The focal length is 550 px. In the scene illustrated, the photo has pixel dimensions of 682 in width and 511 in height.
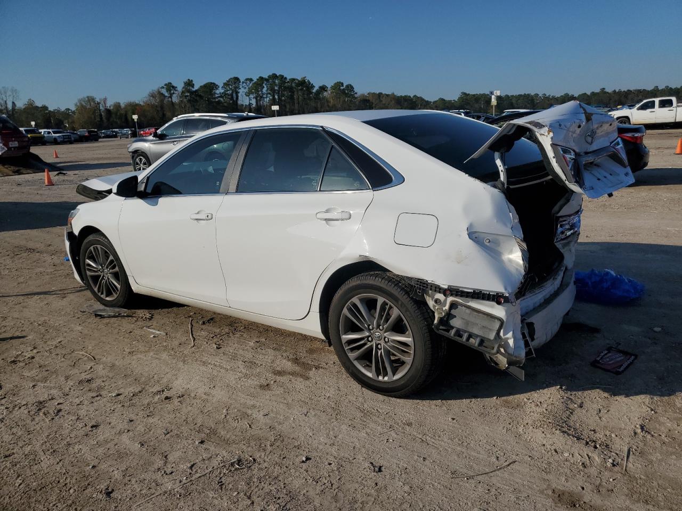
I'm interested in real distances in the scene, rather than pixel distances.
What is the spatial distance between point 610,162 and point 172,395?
323 cm

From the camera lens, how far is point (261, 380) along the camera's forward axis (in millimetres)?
3830

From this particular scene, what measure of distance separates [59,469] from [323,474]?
1.41 m

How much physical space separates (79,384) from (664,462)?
3649 mm

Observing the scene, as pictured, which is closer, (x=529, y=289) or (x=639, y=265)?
(x=529, y=289)

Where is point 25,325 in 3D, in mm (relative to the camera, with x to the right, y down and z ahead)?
(-2872, 638, 5020)

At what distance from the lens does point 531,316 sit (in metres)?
3.20

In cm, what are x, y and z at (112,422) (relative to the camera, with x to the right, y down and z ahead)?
(-140, 102, 337)

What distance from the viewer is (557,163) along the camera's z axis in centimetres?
310

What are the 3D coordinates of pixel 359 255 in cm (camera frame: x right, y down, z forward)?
(12, 0, 336)

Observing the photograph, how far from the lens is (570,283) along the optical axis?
12.7 ft

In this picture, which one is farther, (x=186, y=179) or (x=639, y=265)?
(x=639, y=265)

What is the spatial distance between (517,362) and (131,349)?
119 inches

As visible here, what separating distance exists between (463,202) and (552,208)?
91 cm

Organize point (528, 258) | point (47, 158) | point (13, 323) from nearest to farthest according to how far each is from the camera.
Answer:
point (528, 258) < point (13, 323) < point (47, 158)

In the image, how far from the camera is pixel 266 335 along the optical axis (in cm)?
461

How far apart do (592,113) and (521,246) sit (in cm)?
108

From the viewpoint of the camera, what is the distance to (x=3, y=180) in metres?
17.2

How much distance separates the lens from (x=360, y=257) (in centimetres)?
337

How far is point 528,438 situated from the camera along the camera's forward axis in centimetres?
303

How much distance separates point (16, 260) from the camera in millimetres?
7328

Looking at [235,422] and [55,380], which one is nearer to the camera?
[235,422]

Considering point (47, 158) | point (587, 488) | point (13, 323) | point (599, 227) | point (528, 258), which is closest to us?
point (587, 488)
